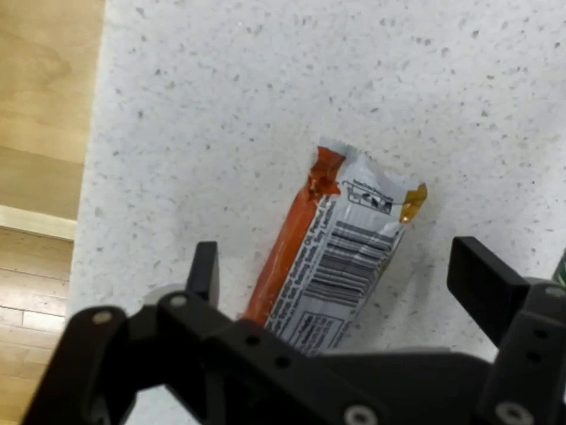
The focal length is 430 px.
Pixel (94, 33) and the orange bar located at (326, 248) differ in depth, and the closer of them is the orange bar located at (326, 248).
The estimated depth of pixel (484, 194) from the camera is 7.3 inches.
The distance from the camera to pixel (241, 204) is 6.8 inches.
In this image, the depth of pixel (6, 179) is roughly 10.0 inches.
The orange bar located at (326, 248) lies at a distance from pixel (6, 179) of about 8.4 inches.
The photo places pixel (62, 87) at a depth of 11.3 inches.
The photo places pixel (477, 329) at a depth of 8.4 inches.
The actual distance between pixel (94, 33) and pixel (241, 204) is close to 7.5 inches.
